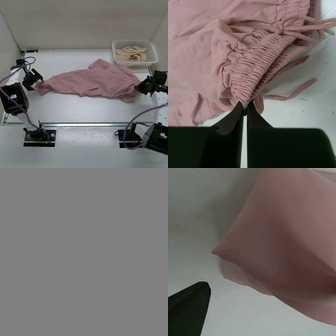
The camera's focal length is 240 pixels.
**Question:** what's the real distance the point at (170, 278) to the hem at (274, 240)
(1) 105 millimetres
(2) 200 millimetres
(3) 381 millimetres
**Answer:** 1

**Question:** Which object lies further away from the lens, the hem at (274, 240) or the point at (170, 278)?
(1) the hem at (274, 240)
(2) the point at (170, 278)
**Answer:** 2

**Question:** Okay, the point at (263, 208) versus the point at (290, 334): which one's closer to the camera?
(1) the point at (263, 208)
(2) the point at (290, 334)
**Answer:** 1

